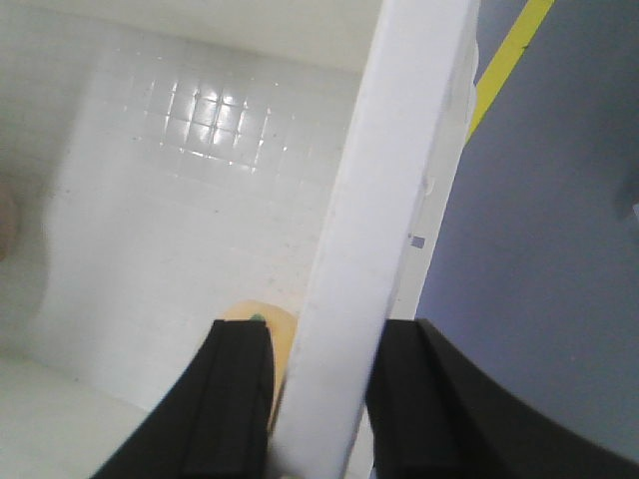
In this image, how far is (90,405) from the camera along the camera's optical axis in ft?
1.476

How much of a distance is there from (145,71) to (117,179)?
0.119 meters

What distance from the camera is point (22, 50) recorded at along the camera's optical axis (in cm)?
62.5

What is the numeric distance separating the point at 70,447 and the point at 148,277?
0.243m

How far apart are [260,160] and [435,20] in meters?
0.364

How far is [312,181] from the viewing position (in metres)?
0.436

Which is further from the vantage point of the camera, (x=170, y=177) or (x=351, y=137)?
(x=170, y=177)

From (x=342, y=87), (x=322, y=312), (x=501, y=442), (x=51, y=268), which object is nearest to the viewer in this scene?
(x=501, y=442)

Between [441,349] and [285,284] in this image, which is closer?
[441,349]

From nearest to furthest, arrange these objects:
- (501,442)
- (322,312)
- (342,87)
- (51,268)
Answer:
1. (501,442)
2. (322,312)
3. (342,87)
4. (51,268)

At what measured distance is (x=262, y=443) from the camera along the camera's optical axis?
8.9 cm

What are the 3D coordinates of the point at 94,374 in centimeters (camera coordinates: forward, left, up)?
(55.5, 24.9, -16.8)

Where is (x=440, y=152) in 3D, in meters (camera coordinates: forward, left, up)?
(0.242, -0.060, 0.035)

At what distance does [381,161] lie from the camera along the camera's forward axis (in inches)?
3.96

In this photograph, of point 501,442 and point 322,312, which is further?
point 322,312

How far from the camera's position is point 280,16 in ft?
0.908

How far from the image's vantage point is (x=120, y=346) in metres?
0.541

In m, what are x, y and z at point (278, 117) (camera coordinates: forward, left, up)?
(0.456, 0.038, 0.098)

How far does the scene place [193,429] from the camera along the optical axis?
79mm

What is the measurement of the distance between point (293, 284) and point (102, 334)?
25.9 centimetres

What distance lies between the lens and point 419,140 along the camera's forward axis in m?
0.101

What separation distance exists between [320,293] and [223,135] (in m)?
0.405
